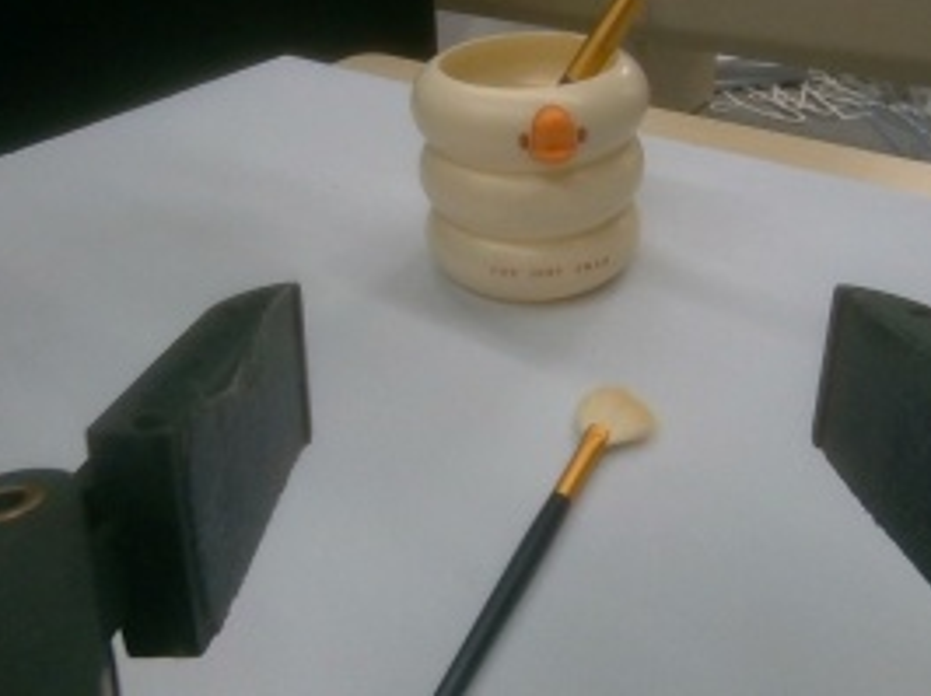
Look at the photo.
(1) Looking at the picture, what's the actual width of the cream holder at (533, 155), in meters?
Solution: 0.095 meters.
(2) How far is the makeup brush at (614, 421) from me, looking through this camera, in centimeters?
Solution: 27.2 centimeters.
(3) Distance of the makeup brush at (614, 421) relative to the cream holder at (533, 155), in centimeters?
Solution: 10.5 centimeters.
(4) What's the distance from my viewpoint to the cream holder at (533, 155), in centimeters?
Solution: 29.5 centimeters.
